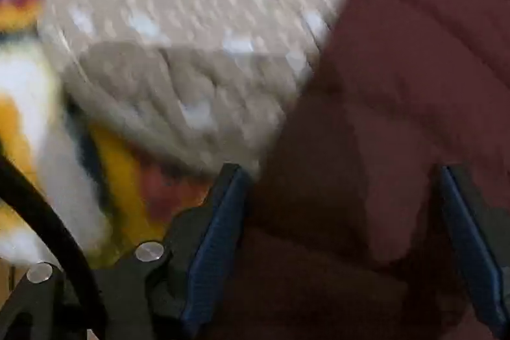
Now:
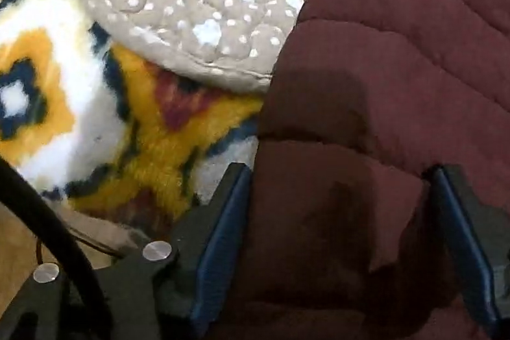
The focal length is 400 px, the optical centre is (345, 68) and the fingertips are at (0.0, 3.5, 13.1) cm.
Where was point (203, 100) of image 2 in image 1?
[190, 187]
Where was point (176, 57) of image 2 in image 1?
[158, 138]
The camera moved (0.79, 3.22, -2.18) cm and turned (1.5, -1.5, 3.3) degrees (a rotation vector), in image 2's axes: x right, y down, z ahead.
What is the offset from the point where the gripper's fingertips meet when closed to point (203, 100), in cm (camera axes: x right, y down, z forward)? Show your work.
In image 1: (190, 187)
Lens distortion: too large to triangulate
Depth by eye ≈ 13.7 cm
Right of the camera ≈ -5.1 cm
Down from the camera ≈ 1.1 cm
Offset = (right, down, depth) - fingertips = (-5.1, 1.1, 13.7) - (0.0, 3.5, 13.1) = (-5.1, -2.4, 0.6) cm
Between the fingers? no
